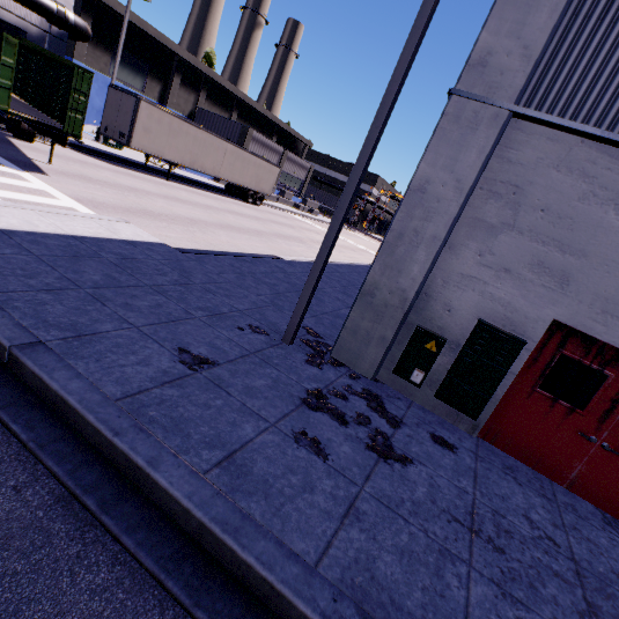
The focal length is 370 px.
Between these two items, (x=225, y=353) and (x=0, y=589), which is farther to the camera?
(x=225, y=353)

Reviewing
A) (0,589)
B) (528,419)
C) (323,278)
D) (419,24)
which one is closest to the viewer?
(0,589)

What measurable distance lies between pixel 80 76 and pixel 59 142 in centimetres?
249

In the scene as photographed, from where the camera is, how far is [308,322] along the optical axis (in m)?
8.64

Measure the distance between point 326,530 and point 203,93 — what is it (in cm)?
5024

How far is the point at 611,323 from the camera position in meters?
5.44

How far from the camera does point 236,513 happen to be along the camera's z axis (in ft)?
10.2

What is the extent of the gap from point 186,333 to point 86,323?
1355mm

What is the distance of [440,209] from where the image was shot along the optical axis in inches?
242

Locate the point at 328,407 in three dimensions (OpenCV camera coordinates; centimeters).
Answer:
(27, 145, 537)

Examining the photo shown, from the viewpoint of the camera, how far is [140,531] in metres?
2.87

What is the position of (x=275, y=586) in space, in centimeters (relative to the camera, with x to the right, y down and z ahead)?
(-25, 205, 268)

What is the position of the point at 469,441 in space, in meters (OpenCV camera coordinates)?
(2.71, 2.24, 6.18)

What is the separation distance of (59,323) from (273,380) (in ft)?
9.42

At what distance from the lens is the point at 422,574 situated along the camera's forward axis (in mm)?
3288

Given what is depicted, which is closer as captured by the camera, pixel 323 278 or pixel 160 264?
pixel 160 264

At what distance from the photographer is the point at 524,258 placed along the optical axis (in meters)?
5.86

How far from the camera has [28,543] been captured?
2.57 m

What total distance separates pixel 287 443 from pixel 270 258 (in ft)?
32.9

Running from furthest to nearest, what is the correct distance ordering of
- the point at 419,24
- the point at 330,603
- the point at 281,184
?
the point at 281,184 > the point at 419,24 > the point at 330,603

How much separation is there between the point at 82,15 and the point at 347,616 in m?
42.9

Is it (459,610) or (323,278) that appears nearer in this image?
(459,610)

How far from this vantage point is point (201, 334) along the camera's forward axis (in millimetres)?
5932
